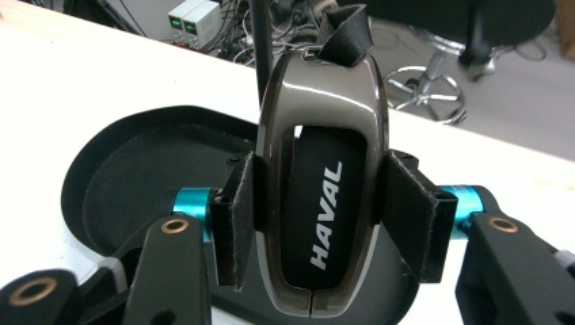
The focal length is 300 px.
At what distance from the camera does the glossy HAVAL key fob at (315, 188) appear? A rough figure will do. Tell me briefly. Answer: 0.09 meters.
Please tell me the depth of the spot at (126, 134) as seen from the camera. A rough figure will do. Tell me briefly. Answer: Around 0.29 meters.
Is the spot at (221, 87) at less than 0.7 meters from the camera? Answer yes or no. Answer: Yes
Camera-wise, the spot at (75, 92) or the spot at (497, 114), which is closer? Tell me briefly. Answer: It's the spot at (75, 92).
